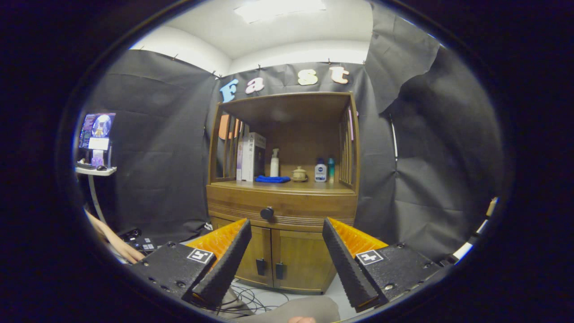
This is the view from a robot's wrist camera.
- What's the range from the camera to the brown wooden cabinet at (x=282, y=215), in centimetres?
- The depth is 43.0 cm.
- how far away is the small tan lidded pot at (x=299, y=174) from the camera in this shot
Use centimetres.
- Close to 74.4 cm.
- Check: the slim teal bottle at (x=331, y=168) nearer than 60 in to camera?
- Yes
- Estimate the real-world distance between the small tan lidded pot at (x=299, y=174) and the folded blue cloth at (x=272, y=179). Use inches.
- Somewhere around 5.8 in.
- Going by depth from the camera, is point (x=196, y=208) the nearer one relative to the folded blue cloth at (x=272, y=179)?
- No
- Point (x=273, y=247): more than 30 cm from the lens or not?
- Yes
